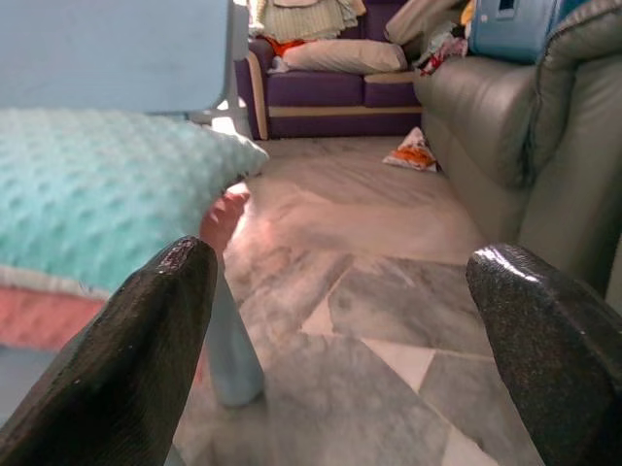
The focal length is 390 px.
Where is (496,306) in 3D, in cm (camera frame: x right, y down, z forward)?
(4.1, 1.8, 8.7)

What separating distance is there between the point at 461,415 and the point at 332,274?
45.9 cm

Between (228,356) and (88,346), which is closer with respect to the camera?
(88,346)

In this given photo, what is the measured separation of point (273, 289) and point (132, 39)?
639 millimetres

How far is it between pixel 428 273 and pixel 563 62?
1.789ft

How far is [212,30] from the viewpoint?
473 mm

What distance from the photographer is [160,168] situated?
0.306m

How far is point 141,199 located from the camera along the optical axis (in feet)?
0.920

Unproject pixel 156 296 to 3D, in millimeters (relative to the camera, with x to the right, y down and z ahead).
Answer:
(-26, 12, 69)

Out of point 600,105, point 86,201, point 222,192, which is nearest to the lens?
point 86,201

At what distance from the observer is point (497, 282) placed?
0.085 meters

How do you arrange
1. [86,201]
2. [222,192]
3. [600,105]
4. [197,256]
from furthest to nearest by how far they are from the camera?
[600,105], [222,192], [86,201], [197,256]

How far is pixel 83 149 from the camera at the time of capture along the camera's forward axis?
0.998 ft

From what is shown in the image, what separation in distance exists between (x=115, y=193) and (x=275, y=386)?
0.552m

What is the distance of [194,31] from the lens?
475mm

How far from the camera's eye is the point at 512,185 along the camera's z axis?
82.2 centimetres

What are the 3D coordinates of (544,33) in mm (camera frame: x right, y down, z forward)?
(462, -376, 782)

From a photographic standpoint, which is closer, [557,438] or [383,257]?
[557,438]

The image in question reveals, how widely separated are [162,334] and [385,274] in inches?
38.57

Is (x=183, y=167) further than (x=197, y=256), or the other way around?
(x=183, y=167)

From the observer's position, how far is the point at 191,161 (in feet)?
1.083

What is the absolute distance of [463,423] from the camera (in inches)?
25.26

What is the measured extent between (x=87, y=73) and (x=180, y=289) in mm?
533
